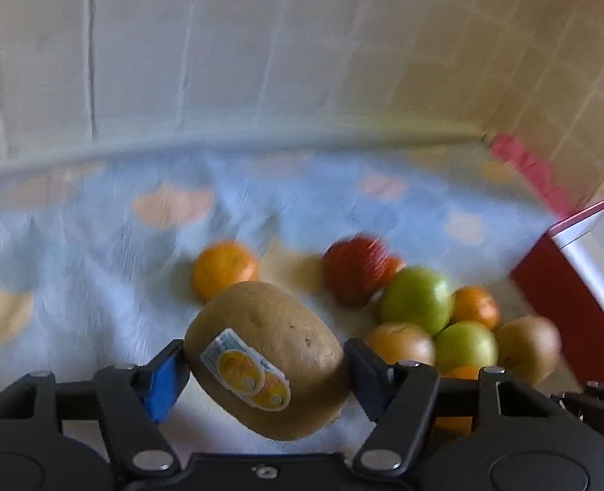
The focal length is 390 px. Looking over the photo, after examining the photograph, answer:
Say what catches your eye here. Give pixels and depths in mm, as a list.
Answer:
- tabletop (66, 264): 211 mm

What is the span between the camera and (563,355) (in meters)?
0.281

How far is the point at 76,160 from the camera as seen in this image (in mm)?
268

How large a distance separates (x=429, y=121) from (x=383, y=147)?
0.311 feet

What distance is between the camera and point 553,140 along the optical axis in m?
0.435

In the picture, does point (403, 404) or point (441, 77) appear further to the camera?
point (441, 77)

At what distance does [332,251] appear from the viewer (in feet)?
0.869

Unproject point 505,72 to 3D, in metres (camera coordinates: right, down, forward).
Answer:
(0.288, -0.239, 0.452)

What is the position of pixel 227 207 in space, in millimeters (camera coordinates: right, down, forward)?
(-55, -28, 283)

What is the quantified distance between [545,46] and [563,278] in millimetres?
340

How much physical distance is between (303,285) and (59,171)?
0.678 ft

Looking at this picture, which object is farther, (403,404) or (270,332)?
(270,332)

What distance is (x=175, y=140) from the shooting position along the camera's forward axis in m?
0.308

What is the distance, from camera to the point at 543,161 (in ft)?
1.493

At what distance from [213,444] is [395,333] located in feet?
0.383

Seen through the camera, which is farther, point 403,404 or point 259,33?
point 259,33

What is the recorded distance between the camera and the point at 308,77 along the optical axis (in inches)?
13.27

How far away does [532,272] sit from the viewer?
12.04 inches
